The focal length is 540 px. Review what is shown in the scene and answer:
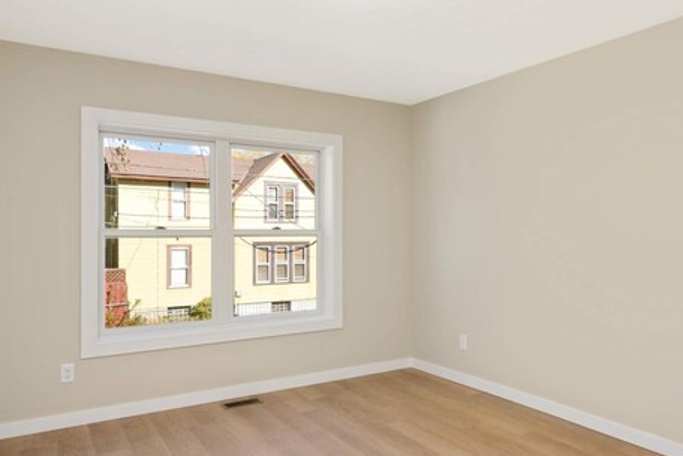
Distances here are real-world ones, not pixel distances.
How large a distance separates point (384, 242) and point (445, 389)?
1382mm

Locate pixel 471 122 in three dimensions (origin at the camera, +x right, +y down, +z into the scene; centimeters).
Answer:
(105, -85, 434)

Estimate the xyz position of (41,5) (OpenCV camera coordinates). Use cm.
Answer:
(-155, -115, 293)

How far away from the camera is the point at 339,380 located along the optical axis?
15.1ft

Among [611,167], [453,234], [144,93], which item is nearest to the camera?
[611,167]

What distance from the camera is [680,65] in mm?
2873

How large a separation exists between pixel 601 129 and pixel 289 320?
2773 millimetres

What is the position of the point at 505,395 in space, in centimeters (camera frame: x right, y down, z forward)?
(123, 125, 399)

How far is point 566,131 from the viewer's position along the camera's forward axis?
11.6ft

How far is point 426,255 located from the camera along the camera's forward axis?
15.9 ft

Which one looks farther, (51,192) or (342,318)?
(342,318)

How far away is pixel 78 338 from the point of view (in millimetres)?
3659

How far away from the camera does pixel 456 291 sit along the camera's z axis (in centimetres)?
452

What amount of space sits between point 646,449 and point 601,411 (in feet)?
1.10

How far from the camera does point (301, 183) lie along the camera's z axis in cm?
471

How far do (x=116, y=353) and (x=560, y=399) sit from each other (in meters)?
3.01

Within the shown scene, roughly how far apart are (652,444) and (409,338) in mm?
2337

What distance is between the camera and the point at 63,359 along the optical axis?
361 cm

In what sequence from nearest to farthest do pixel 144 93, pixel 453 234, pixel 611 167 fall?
pixel 611 167 < pixel 144 93 < pixel 453 234

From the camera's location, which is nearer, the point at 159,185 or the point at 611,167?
the point at 611,167

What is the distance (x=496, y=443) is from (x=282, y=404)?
158cm

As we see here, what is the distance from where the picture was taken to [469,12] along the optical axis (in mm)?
2879
